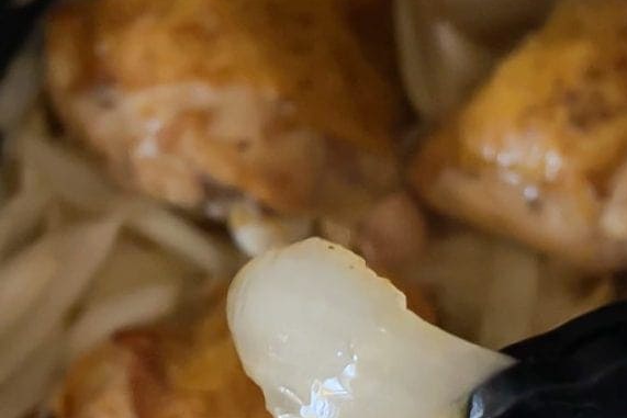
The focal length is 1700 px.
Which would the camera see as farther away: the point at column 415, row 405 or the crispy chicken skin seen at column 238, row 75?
crispy chicken skin seen at column 238, row 75
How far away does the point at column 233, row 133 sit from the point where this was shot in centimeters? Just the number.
50.8
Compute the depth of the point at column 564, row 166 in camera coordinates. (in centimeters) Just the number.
49.6
